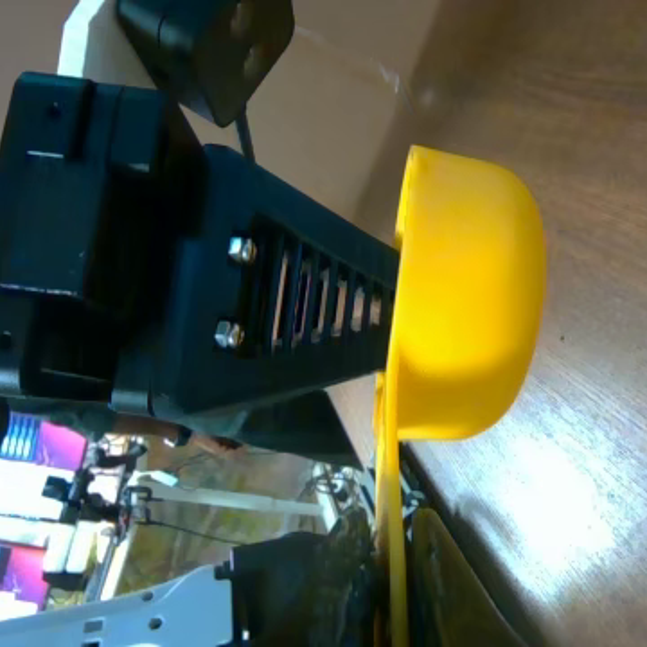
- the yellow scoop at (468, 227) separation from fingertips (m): 0.06
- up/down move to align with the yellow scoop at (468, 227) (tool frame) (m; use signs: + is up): 0.04
